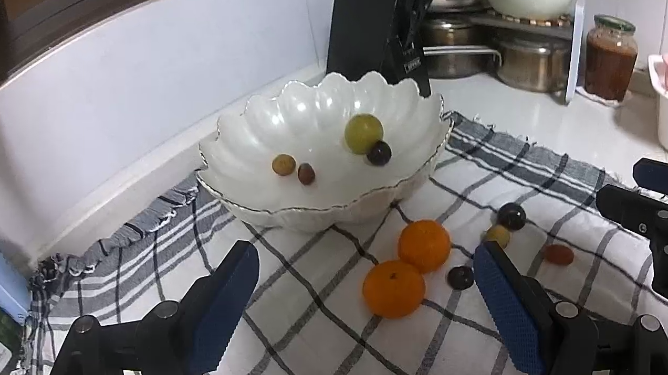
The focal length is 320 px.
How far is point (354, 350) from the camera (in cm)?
21.0
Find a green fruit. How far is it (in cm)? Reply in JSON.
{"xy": [365, 129], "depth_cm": 38.4}
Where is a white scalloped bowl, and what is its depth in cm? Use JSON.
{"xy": [304, 122], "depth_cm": 45.9}
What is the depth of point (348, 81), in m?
0.468
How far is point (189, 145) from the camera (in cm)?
41.1
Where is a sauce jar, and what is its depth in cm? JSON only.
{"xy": [610, 44], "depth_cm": 40.7}
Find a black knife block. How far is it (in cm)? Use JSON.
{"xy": [374, 13], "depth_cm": 41.3}
